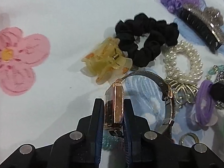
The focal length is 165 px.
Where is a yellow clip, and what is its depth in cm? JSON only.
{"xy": [105, 62], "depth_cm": 14.6}
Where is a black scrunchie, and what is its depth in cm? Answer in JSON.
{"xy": [146, 39], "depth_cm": 18.1}
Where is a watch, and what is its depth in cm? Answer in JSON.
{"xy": [113, 105], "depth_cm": 11.1}
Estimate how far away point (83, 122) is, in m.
0.095
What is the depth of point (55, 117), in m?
0.127
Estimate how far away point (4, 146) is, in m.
0.101
